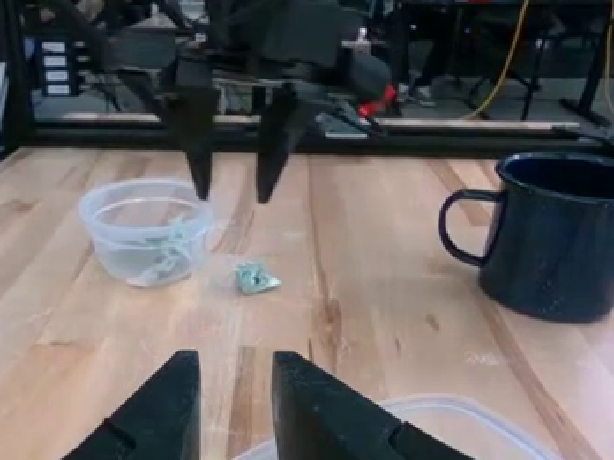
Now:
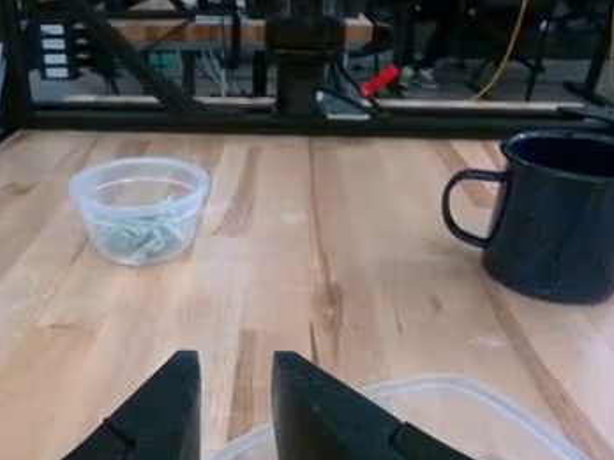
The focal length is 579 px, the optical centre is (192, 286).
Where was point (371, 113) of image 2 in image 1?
[369, 132]
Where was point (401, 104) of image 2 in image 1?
[399, 123]
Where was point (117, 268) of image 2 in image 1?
[118, 286]
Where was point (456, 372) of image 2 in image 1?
[453, 391]
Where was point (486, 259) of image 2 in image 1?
[482, 279]
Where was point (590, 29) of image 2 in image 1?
[585, 47]
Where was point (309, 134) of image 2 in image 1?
[308, 153]
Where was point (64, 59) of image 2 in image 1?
[65, 76]
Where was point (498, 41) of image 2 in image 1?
[495, 59]
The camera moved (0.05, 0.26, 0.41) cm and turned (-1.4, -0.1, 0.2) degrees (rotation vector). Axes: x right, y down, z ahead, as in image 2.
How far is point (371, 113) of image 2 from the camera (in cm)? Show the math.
Same point in image 1: (369, 132)
Lens distortion: small
Without the rotation = (369, 132) rotated by (1.4, 0.1, -0.2) degrees = (371, 116)
Disparity in y = 116 − 113 = 3 px, too small to triangulate
Estimated depth ≈ 72.1 cm
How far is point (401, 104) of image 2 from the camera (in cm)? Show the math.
Same point in image 1: (399, 123)
Lens distortion: small
Without the rotation = (399, 123) rotated by (1.4, 0.1, -0.2) degrees = (401, 107)
Disparity in y = 107 − 104 = 3 px, too small to triangulate
Estimated depth ≈ 74.5 cm
